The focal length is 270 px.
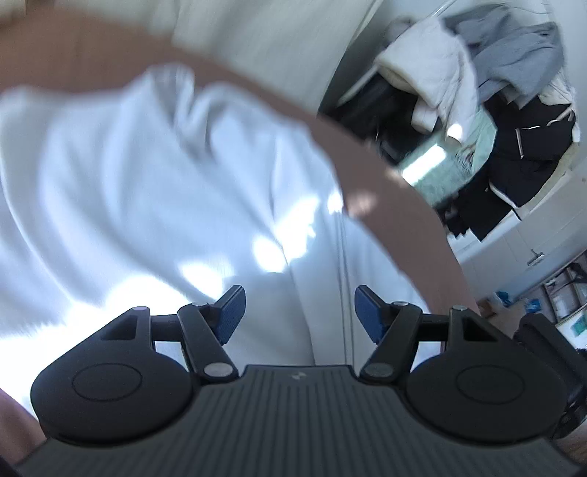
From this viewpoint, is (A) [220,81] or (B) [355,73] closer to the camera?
(A) [220,81]

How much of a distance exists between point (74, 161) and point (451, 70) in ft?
3.459

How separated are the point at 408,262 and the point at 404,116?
0.728 m

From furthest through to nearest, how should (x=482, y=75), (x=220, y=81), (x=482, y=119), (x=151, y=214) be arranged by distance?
1. (x=482, y=119)
2. (x=482, y=75)
3. (x=220, y=81)
4. (x=151, y=214)

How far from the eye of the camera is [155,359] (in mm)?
62

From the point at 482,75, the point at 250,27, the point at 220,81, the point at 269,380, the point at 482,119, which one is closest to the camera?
the point at 269,380

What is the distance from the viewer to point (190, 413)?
0.047 meters

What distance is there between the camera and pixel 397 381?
0.060m

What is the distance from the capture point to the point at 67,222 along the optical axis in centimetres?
14.4

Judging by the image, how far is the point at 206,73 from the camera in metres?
0.409

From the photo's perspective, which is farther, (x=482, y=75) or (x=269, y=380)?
(x=482, y=75)

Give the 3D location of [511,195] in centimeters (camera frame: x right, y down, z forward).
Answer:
(121.7, -22.7, 120.6)

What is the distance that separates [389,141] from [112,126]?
3.744ft

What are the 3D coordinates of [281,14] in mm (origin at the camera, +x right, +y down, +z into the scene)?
(-37, -572, 548)

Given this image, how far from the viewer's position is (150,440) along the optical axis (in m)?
0.038

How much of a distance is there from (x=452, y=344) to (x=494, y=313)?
3.413 m

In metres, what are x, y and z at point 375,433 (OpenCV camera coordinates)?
(0.016, 0.039, 0.043)

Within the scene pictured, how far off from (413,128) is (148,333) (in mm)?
1172

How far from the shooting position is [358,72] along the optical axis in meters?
0.966

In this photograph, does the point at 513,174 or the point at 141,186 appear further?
the point at 513,174

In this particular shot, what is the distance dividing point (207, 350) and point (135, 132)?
216 mm

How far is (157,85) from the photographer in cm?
23.2

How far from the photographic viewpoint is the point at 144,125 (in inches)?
8.33
